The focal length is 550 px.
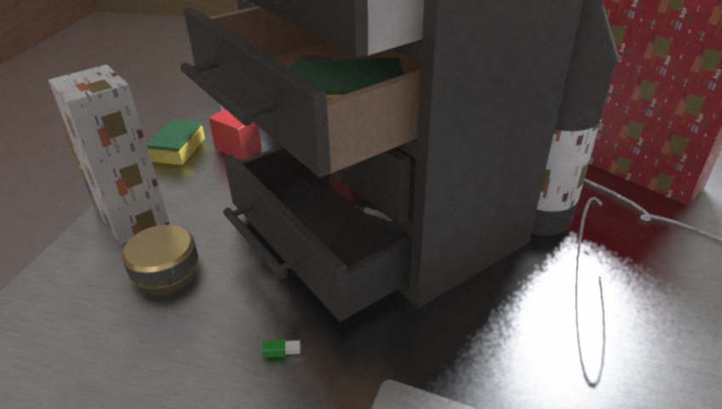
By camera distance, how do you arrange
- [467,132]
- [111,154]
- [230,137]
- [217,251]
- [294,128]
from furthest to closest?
[230,137]
[217,251]
[111,154]
[467,132]
[294,128]

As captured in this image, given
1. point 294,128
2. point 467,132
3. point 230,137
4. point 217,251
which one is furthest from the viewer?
point 230,137

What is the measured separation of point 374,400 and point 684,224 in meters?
0.486

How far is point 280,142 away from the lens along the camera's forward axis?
50.5 cm

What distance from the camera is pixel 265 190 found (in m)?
0.648

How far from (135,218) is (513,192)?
0.475 m

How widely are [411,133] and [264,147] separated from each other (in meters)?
0.448

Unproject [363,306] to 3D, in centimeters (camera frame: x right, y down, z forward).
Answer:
(0.2, 11.1, 59.9)

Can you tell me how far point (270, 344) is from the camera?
22.38 inches

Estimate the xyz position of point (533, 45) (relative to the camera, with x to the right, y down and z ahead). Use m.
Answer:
(0.161, -0.148, 0.511)

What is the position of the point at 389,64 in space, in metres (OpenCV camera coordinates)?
(0.029, -0.143, 0.558)

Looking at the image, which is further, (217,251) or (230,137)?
(230,137)

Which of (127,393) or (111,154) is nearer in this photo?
(127,393)

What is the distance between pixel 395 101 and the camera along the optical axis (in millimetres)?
476

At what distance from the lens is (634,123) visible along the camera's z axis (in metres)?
0.768

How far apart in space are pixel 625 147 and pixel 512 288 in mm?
312

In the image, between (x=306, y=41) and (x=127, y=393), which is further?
(x=306, y=41)

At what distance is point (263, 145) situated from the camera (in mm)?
912

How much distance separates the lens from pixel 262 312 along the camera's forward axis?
24.44 inches

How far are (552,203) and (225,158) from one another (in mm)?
420

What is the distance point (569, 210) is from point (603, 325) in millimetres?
163

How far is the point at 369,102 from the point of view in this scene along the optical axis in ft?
1.504

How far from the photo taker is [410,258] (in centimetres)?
60.9
